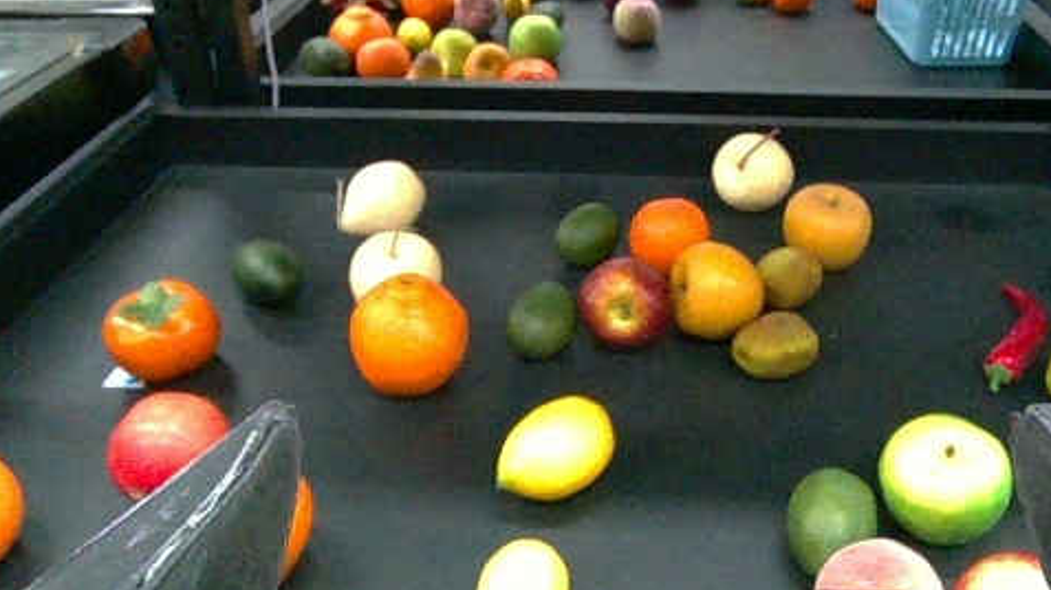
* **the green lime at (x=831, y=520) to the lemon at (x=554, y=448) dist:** 18.8 cm
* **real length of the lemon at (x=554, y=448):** 9.1 cm
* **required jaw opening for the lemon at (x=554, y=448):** 6.4 cm
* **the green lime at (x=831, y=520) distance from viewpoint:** 55.8 cm
